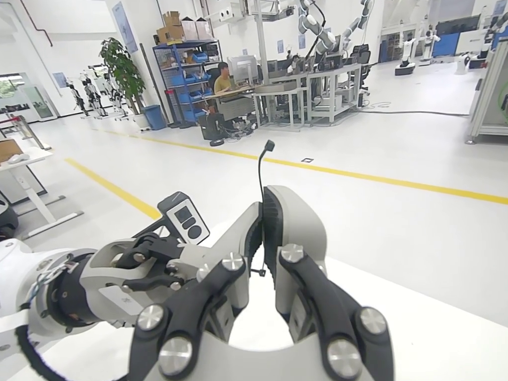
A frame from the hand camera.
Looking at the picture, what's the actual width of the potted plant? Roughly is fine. 54 centimetres
